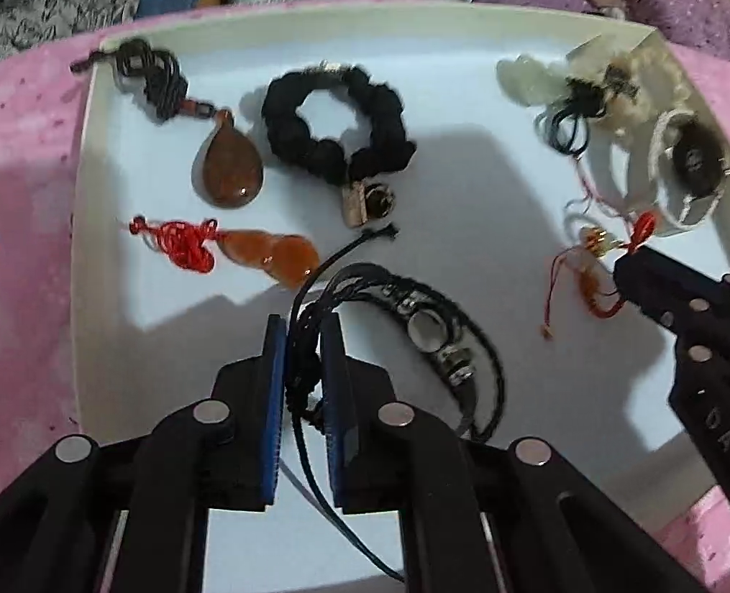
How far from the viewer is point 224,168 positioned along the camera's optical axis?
0.16 meters

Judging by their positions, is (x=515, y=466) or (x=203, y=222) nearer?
(x=515, y=466)

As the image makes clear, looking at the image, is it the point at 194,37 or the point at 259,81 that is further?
the point at 259,81

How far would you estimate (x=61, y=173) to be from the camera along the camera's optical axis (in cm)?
15.2

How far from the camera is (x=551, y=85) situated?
200 mm

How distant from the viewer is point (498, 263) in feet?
0.57

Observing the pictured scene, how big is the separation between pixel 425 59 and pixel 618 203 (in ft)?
0.41

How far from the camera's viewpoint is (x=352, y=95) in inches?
6.94

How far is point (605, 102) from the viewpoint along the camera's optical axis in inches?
7.76

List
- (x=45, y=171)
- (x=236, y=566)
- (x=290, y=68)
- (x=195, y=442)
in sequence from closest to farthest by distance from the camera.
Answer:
(x=195, y=442) → (x=236, y=566) → (x=45, y=171) → (x=290, y=68)

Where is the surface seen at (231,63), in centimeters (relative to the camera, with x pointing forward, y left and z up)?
(17.2, 5.8, 10.3)

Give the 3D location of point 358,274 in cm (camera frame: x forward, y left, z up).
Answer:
(15.6, 0.2, 0.8)

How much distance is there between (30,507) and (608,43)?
312 millimetres

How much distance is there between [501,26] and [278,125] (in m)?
0.13

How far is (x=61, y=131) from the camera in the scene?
6.16 inches

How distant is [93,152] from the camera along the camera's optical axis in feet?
0.42

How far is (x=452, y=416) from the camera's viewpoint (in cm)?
15.2

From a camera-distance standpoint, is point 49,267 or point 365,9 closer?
point 49,267

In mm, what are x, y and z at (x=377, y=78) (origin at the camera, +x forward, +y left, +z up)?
(191, -8, 101)

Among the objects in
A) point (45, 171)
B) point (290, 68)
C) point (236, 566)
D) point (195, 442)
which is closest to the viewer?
point (195, 442)

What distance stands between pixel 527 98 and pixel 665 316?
0.13 meters

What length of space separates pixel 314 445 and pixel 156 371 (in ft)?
0.19

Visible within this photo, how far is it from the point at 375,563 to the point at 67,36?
0.72 m
